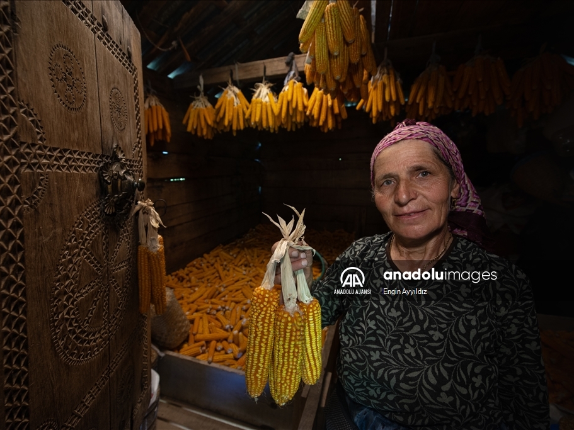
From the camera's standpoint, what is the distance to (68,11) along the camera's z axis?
3.21ft

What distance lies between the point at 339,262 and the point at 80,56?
1674 millimetres

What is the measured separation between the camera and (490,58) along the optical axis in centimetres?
265

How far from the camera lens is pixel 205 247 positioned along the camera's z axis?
4.78 m

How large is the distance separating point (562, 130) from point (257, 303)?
11.8 feet

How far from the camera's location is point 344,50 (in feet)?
6.79

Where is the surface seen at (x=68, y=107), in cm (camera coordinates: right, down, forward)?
(-93, -46, 98)

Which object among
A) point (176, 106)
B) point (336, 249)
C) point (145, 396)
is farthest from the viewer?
point (336, 249)

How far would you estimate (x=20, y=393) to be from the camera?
2.62ft

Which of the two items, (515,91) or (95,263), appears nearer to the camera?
(95,263)

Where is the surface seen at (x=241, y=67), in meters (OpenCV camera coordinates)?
(-0.69, -2.23, 3.57)

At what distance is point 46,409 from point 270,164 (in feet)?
16.1

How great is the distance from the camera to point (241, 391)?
2.15m

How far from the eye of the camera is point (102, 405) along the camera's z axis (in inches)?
50.0

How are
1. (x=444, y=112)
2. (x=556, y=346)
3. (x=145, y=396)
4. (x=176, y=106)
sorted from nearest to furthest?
(x=145, y=396), (x=556, y=346), (x=444, y=112), (x=176, y=106)

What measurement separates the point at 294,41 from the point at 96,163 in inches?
195

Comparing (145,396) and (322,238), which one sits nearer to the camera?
(145,396)

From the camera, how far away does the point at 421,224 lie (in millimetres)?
1214

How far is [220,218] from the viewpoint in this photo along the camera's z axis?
513cm

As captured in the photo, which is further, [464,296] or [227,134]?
[227,134]

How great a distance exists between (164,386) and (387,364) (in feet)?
7.82

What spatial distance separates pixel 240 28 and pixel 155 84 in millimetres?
1565

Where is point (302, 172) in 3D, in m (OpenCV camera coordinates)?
(0.34, -0.94, 5.34)
